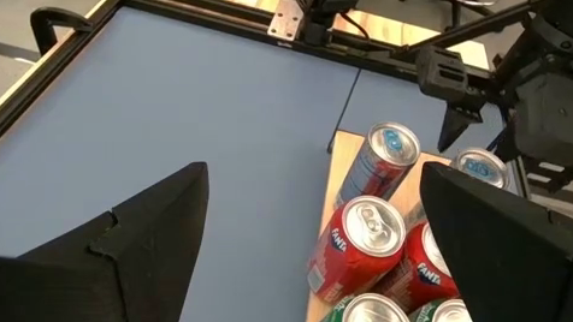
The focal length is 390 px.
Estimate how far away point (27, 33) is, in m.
1.739
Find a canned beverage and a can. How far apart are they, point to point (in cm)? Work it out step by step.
Canned beverage: at (356, 252), depth ≈ 31.6 cm
Can: at (389, 151), depth ≈ 36.9 cm
Difference across the image ≈ 8.7 cm
Depth difference = 36.9 - 31.6 = 5.3 cm
Straight-line distance = √(difference across the image² + depth difference²) = √(8.7² + 5.3²) = 10.2 cm
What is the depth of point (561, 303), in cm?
6.0
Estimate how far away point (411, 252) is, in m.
0.328
